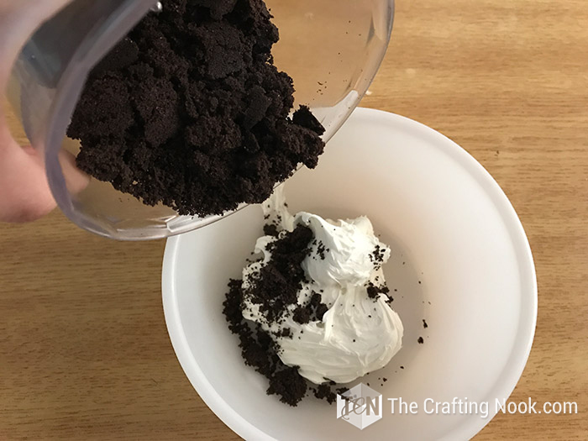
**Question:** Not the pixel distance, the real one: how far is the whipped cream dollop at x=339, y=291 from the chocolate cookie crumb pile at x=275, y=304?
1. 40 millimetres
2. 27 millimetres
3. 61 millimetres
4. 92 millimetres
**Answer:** 1

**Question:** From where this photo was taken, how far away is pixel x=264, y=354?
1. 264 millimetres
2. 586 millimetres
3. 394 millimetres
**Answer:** 3

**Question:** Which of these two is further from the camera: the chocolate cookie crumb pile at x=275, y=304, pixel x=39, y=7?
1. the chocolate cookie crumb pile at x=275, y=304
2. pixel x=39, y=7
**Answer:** 1

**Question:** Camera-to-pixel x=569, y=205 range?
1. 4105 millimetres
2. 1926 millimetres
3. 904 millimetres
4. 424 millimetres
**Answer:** 4

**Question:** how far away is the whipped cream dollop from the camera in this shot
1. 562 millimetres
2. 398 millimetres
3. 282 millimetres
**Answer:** 2

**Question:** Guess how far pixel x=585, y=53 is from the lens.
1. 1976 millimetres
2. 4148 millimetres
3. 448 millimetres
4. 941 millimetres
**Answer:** 3

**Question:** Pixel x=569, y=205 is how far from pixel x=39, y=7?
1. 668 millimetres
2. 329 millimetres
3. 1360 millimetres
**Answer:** 2

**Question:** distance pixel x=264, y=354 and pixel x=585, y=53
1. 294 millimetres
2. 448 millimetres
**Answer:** 1

